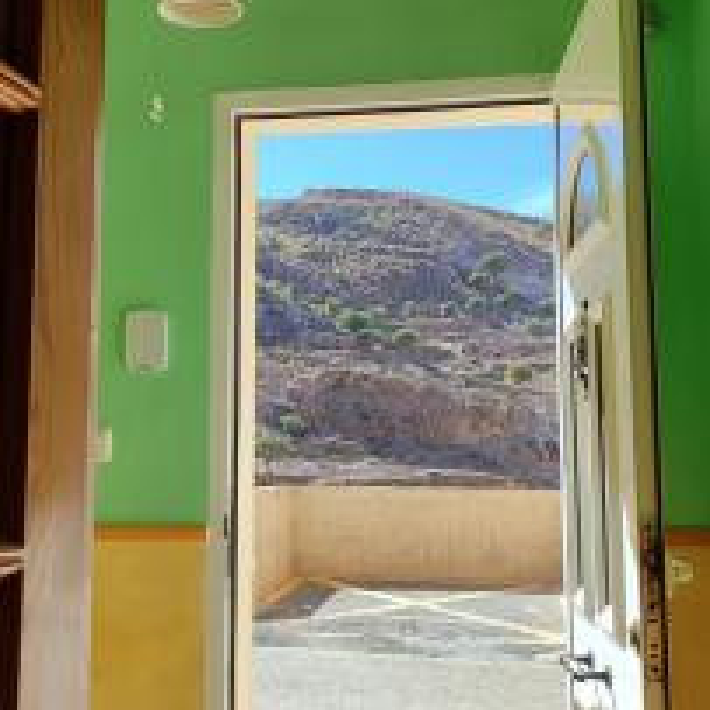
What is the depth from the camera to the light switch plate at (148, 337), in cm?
263.3
